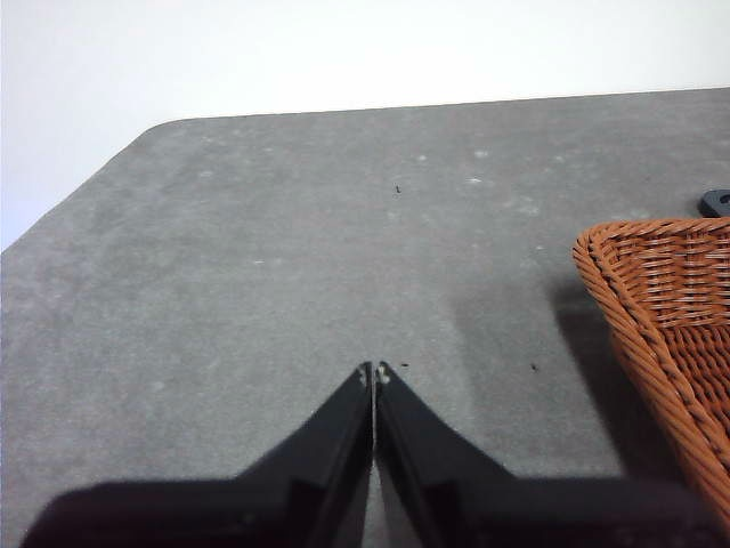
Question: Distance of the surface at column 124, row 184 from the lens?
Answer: 22.1 inches.

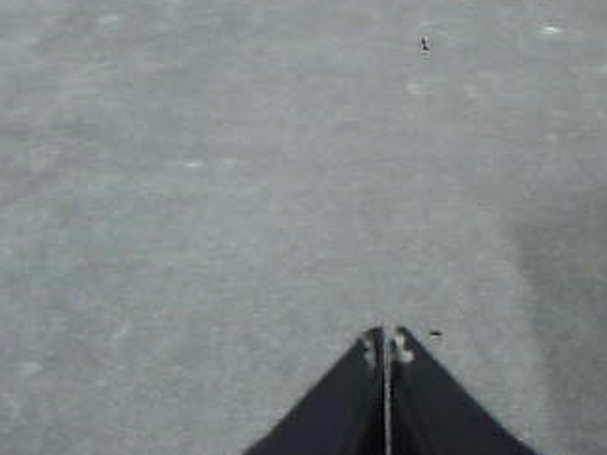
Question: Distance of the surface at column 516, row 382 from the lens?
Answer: 10.9 inches.

